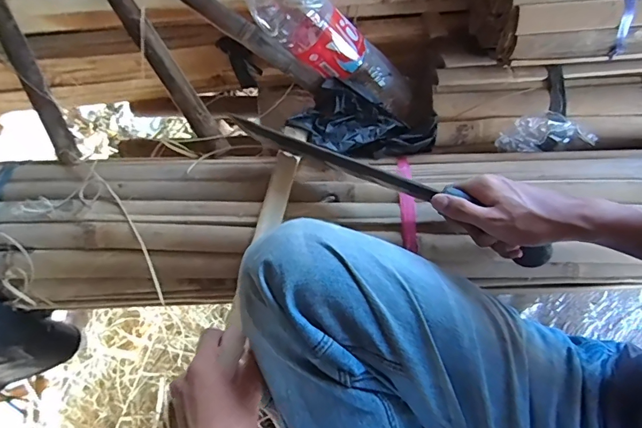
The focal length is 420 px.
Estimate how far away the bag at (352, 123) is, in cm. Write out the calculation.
Edges: (310, 108), (428, 151)
Actual span ~ 17.1 cm
Apparent span = sqrt((428 - 310)**2 + (151 - 108)**2) = 126 px
Distance from the camera = focal length * actual span / apparent span = 420 * 17.1 / 126 = 57.0 cm
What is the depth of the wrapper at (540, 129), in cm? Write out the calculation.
Edges: (494, 145), (597, 137)
Actual span ~ 14.2 cm
Apparent span = sqrt((597 - 494)**2 + (145 - 137)**2) = 103 px
Distance from the camera = focal length * actual span / apparent span = 420 * 14.2 / 103 = 57.9 cm
